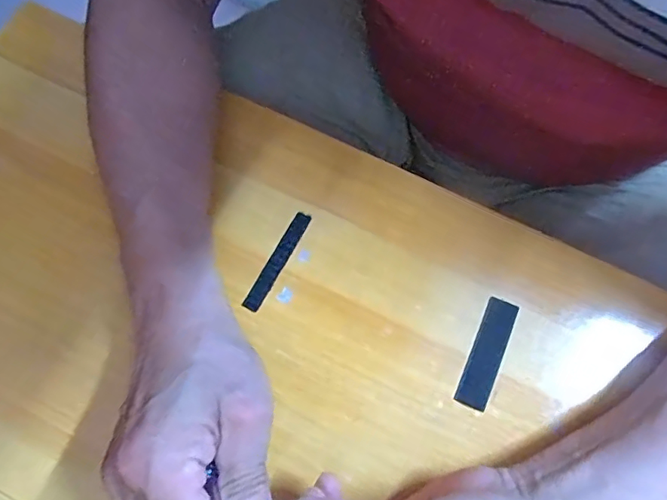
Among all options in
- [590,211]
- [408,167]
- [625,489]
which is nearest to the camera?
[625,489]

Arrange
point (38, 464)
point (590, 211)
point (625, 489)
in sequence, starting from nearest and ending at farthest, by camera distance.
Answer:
point (625, 489) → point (38, 464) → point (590, 211)

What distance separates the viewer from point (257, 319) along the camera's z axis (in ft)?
1.06

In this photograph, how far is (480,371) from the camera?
31.8 cm

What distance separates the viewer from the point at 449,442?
30.3cm

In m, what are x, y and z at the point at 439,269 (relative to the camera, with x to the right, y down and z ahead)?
(0.070, 0.013, 0.338)

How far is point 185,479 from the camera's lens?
20.9cm

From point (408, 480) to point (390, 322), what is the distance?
9.3 cm

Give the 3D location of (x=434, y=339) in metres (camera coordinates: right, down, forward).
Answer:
(0.064, 0.057, 0.325)

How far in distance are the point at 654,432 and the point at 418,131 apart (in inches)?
12.08

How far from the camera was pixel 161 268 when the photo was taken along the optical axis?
0.889 feet

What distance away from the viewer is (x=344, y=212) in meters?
0.35

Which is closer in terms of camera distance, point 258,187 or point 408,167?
point 258,187

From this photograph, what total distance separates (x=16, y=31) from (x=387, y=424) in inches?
15.46

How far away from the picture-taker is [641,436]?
257 mm

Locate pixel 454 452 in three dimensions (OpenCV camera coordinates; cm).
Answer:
(7.1, 11.9, 30.1)

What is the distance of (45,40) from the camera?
0.41 metres

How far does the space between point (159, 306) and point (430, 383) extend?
16.6cm

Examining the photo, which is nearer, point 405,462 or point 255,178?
point 405,462

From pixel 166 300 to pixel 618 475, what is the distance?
23.5cm

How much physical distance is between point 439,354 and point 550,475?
0.09m

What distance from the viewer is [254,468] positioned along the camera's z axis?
234 millimetres

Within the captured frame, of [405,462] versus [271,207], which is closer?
[405,462]
